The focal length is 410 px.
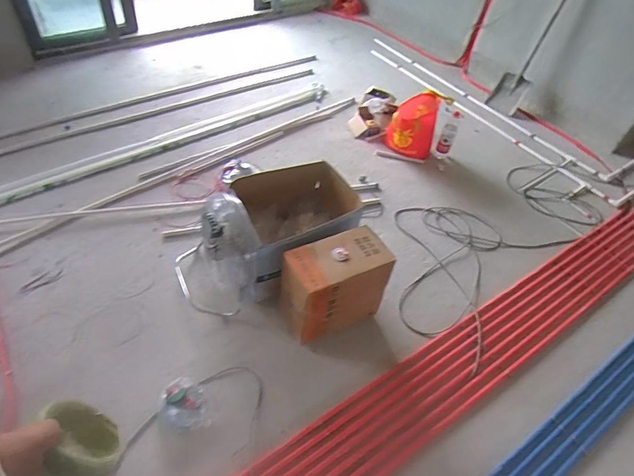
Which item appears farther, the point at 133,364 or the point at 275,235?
the point at 275,235

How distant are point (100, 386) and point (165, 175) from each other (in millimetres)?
1259

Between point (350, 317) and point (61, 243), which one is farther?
point (61, 243)

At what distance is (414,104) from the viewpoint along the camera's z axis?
2.510 metres

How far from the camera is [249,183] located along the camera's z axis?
1916mm

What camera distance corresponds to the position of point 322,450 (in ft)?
4.935

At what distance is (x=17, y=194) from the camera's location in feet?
6.979

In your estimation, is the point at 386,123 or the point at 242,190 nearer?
the point at 242,190

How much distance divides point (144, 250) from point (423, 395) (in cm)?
144.3

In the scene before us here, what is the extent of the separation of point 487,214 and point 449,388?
111.4 centimetres

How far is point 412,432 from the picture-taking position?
5.175ft

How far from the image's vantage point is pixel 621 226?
8.094 feet

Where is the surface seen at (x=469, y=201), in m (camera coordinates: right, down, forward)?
(0.883, -0.214, 2.485)

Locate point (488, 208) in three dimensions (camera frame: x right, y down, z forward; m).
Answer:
(0.983, -0.171, 2.465)

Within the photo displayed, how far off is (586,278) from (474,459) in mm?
1181

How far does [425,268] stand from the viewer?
2.110 m

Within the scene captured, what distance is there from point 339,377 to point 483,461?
0.583 m

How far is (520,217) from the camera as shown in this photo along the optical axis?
2.423 metres

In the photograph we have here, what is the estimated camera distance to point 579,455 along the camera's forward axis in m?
1.613

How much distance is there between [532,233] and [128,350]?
7.000 ft

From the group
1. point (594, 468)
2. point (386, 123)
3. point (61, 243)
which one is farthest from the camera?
point (386, 123)

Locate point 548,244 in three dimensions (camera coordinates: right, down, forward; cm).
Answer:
(123.1, 3.2, 231.0)

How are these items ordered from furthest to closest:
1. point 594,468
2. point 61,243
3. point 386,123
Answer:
point 386,123 → point 61,243 → point 594,468
